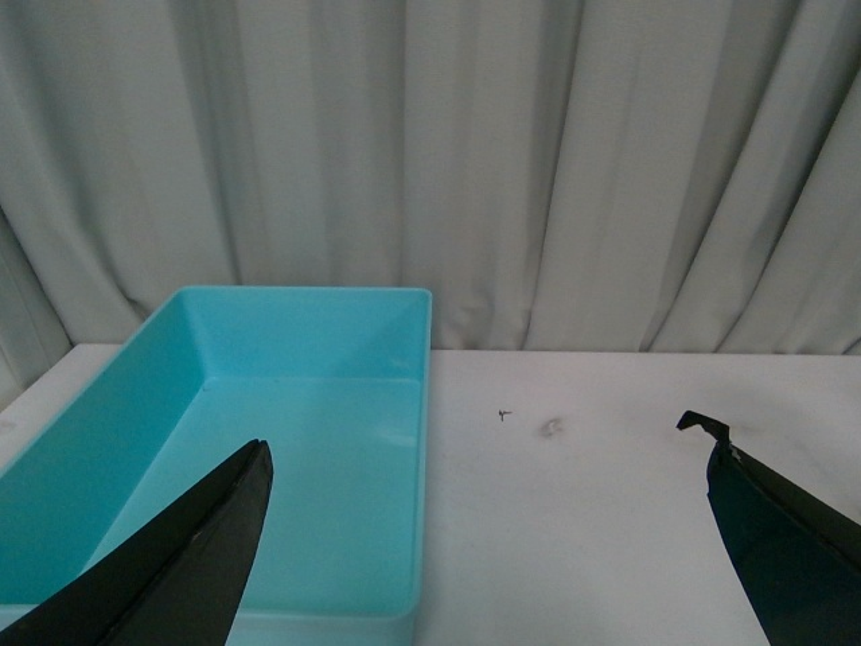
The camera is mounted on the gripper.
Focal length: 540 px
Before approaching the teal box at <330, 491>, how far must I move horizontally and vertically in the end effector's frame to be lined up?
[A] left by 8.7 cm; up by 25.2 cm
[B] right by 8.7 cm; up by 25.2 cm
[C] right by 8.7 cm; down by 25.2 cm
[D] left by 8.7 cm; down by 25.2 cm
[D] left by 8.7 cm; down by 25.2 cm
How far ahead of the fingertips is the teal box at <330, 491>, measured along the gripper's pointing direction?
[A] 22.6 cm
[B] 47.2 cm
[A] 22.6 cm
